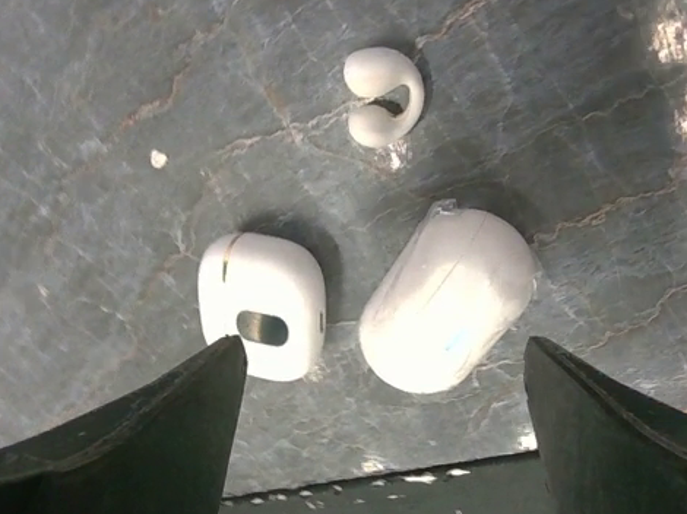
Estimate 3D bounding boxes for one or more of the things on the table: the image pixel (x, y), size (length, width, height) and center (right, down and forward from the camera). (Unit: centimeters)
- white computer mouse: [465, 276], [6.2, 3.8, 2.5], [3.2, 1.2, 17.6] cm

